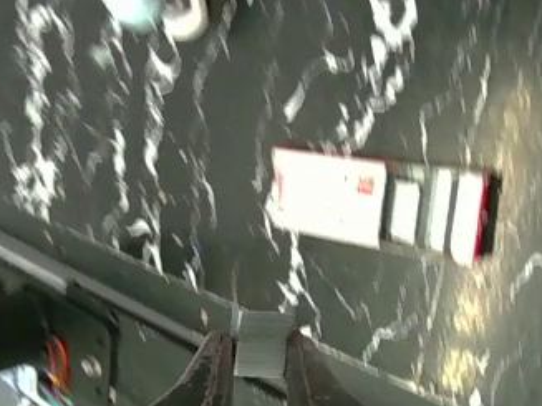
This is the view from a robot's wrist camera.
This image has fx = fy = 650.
> Need to know the nearer one: the surface at x=317, y=365 or the thin grey strip at pixel x=262, y=352.
The surface at x=317, y=365 sits closer.
> What's the camera's distance to the surface at x=150, y=148?
Somewhere near 16.8 inches.
> The surface at x=105, y=22 and the thin grey strip at pixel x=262, y=352: distance?
Around 14.0 inches.
> Could you estimate how far the surface at x=40, y=73 is from the camera?
Looks like 19.7 inches.
> Camera-to-surface at x=145, y=350 range?
17.7 inches, roughly.
> Taking 10 inches as the threshold, is the surface at x=133, y=212 beyond it from the camera? Answer yes or no.
yes
> For this image, determine the depth of the surface at x=105, y=22.
Roughly 17.5 inches.
